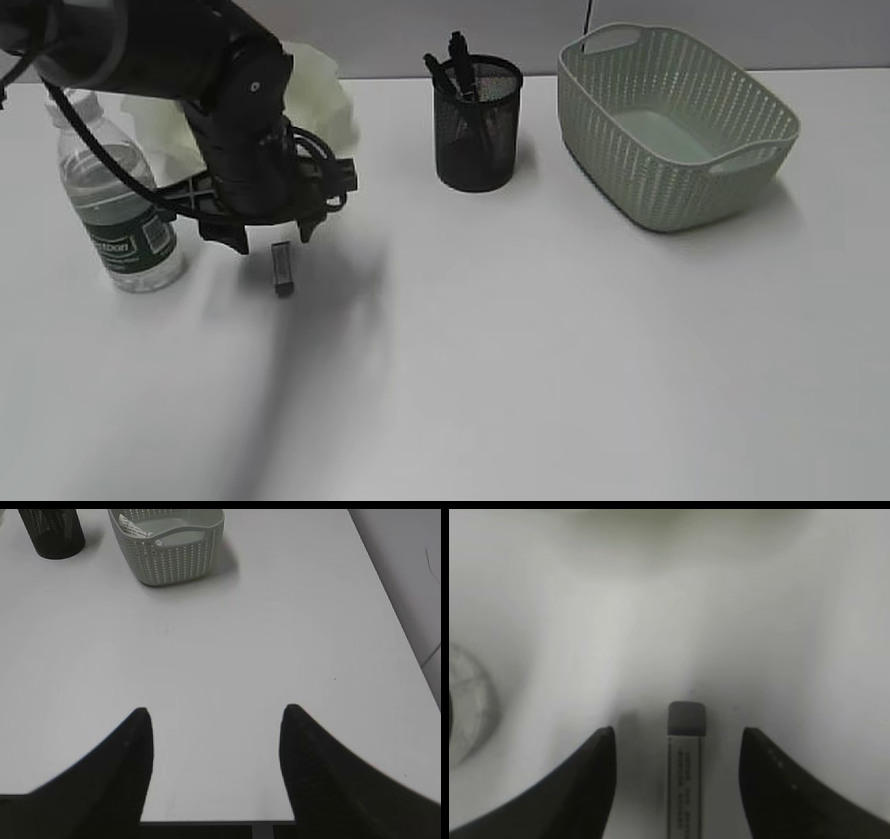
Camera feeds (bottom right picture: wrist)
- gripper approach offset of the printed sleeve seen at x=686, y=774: 0.008 m
